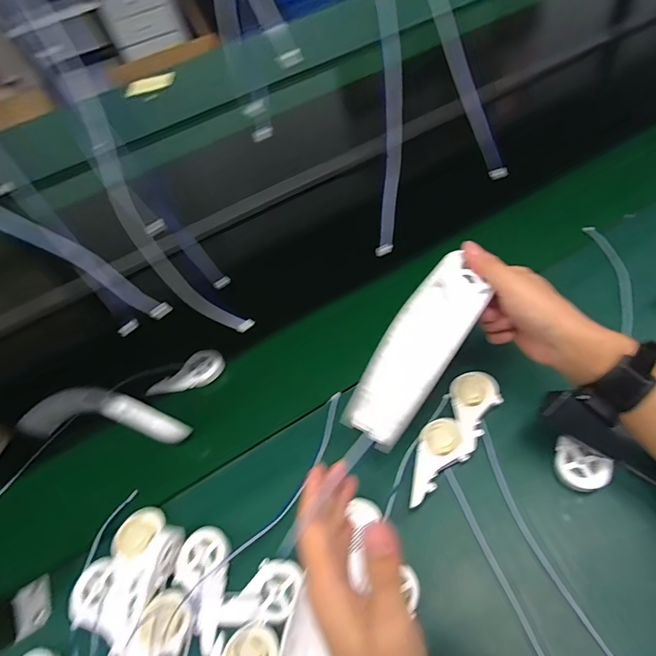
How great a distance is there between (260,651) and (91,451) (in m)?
0.442

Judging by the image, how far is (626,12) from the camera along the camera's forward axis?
1557 mm

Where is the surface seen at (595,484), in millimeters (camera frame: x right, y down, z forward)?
(238, 139, 334)

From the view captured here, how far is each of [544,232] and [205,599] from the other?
0.875 metres

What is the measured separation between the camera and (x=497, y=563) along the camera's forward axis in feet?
1.076

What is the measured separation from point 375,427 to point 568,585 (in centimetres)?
20.2

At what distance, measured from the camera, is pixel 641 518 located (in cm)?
32.0

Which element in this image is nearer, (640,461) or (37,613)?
(640,461)

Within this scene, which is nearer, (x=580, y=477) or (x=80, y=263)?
(x=80, y=263)

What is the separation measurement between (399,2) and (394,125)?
0.174 ft

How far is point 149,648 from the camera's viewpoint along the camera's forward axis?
1.123ft

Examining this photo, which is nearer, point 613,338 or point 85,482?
point 613,338

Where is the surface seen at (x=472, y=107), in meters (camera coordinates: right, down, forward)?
(0.084, -0.125, 0.234)

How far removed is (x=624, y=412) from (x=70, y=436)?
697 mm

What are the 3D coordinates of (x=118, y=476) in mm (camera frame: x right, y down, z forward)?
(-319, 233, 669)

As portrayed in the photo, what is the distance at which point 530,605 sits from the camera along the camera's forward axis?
30.5 cm

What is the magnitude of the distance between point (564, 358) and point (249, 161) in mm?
286

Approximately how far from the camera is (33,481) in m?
0.568

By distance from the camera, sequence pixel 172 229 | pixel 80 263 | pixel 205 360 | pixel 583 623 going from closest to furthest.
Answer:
1. pixel 80 263
2. pixel 172 229
3. pixel 583 623
4. pixel 205 360

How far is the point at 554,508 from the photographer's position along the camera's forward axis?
0.341 metres

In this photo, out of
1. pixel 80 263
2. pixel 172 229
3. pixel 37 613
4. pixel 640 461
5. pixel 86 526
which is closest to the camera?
pixel 80 263

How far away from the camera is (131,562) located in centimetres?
38.9

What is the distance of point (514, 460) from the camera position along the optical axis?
374 mm
